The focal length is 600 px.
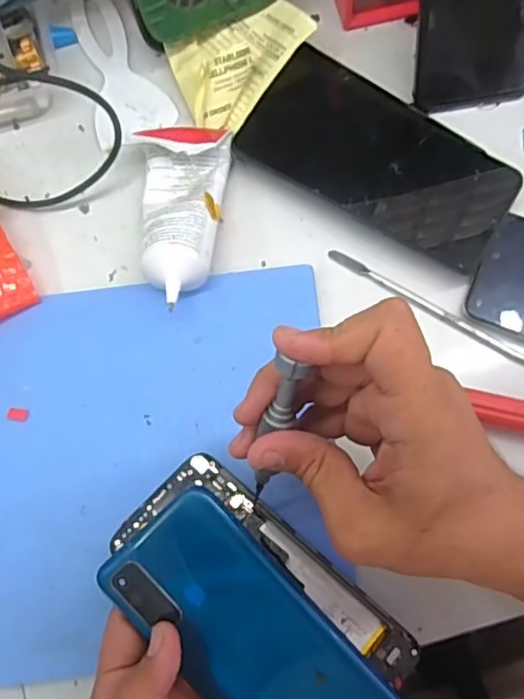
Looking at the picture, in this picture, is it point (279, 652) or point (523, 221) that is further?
point (523, 221)

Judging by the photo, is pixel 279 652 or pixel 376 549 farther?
pixel 279 652

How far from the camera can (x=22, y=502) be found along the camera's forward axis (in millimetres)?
338

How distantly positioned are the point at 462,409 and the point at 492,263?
162 mm

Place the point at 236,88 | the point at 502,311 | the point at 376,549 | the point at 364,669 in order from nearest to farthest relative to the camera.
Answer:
the point at 376,549 → the point at 364,669 → the point at 502,311 → the point at 236,88

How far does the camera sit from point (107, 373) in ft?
1.171

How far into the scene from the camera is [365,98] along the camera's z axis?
0.395m

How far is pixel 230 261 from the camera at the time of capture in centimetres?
38.4

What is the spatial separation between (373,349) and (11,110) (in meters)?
0.320

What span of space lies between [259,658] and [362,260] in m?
0.235

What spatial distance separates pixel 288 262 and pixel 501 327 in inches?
5.30

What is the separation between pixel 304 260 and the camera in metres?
0.381

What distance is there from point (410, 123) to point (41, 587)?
352mm

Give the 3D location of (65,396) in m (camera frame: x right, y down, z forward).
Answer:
(-0.115, 0.029, 0.353)

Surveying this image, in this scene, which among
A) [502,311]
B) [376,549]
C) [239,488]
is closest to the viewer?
[376,549]

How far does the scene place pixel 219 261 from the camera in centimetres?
38.4

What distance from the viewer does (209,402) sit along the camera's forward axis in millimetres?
351

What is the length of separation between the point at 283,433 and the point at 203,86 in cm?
24.3

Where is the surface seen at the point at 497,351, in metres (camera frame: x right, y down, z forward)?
(0.140, 0.003, 0.355)

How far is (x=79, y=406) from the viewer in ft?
1.154

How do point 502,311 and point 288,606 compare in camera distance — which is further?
point 502,311

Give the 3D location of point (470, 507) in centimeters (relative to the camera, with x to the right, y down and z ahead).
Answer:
(8.3, 6.3, 23.0)

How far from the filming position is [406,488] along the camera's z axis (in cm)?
22.6
